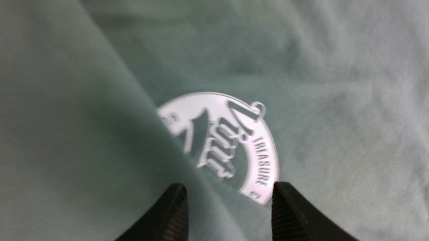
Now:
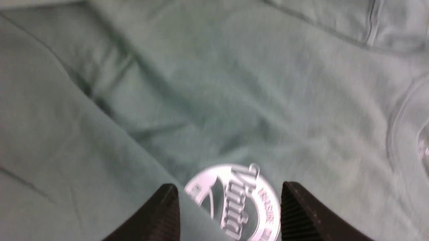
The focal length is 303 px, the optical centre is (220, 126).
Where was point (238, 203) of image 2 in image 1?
[225, 148]
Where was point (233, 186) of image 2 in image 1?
[223, 126]
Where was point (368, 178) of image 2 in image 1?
[401, 153]
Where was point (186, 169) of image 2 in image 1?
[166, 86]
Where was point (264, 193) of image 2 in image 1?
[262, 144]
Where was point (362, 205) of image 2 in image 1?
[381, 184]
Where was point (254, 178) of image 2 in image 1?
[254, 121]
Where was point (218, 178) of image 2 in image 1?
[205, 110]
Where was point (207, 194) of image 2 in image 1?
[186, 129]
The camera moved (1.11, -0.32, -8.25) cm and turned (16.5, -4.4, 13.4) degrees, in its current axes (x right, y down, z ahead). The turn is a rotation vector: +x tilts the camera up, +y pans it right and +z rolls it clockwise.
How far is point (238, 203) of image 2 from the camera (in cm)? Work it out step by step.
Match in image 1: (225, 148)
Lens distortion: small
Without the rotation = (225, 148) rotated by (-16.5, 4.4, -13.4) degrees = (265, 235)
Parallax in y = 235 - 203 = 32 px
Pixels from centre = 235 - 126 = 109 px
Depth = (focal length × move down - pixels from centre × move ahead) / parallax = (303 × (-0.32) - 109 × (-8.25)) / 32 = (-96.96 - (-899.25)) / 32 = 802.29 / 32 = 25.1 cm
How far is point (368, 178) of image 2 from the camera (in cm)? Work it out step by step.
Match in image 1: (401, 153)
Lens distortion: small
Without the rotation = (401, 153) rotated by (-16.5, 4.4, -13.4) degrees = (457, 197)
Parallax in x = 457 - 368 = 89 px
Pixels from centre = 457 - 220 = 237 px
Depth = (focal length × move right - pixels from centre × move ahead) / parallax = (303 × 1.11 - 237 × (-8.25)) / 89 = (336.33 - (-1955.25)) / 89 = 2291.58 / 89 = 25.7 cm
